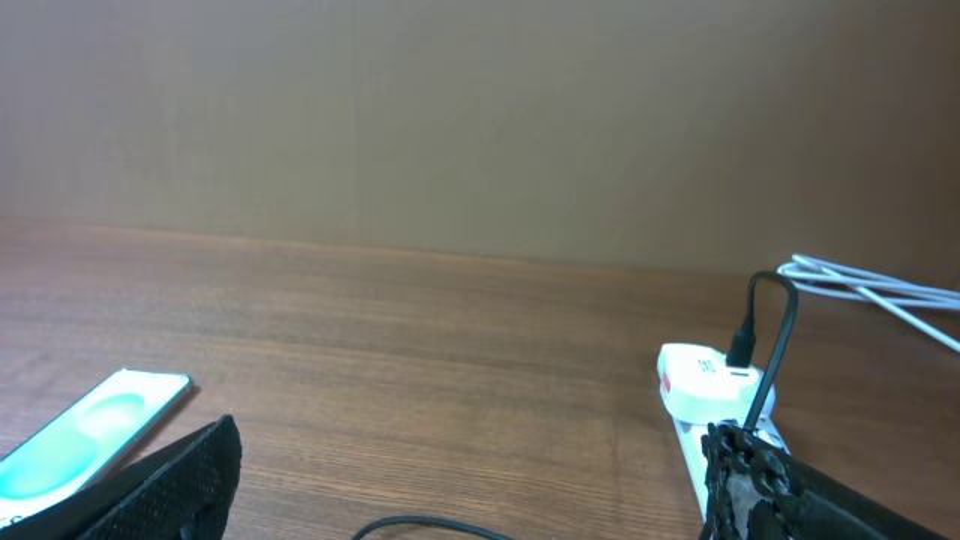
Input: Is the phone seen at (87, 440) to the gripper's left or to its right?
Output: Hmm, left.
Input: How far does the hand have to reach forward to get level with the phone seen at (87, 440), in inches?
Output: Still 6.8 inches.
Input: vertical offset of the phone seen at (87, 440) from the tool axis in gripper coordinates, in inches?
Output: You'd move 6.7 inches down.
